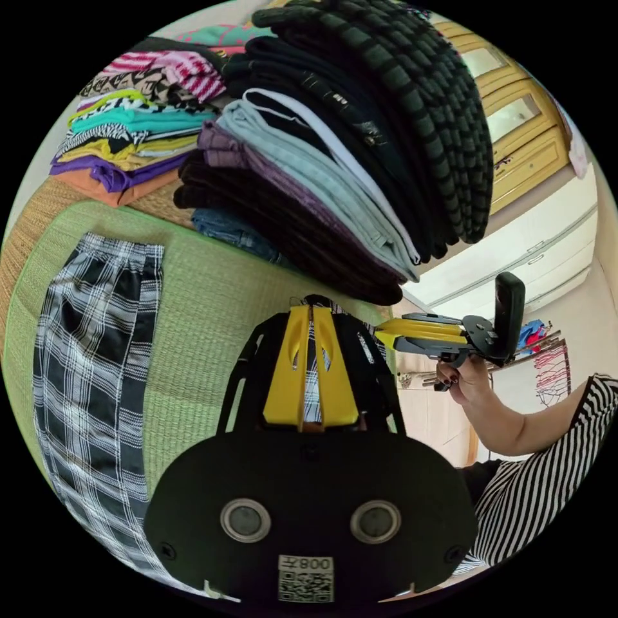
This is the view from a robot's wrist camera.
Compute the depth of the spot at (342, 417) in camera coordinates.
0.061 m
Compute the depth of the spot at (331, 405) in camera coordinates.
0.066 m
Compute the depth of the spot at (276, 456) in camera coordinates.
0.045 m
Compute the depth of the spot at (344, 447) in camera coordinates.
0.047 m
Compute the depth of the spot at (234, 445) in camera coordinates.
0.046 m
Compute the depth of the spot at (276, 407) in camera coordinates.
0.065 m
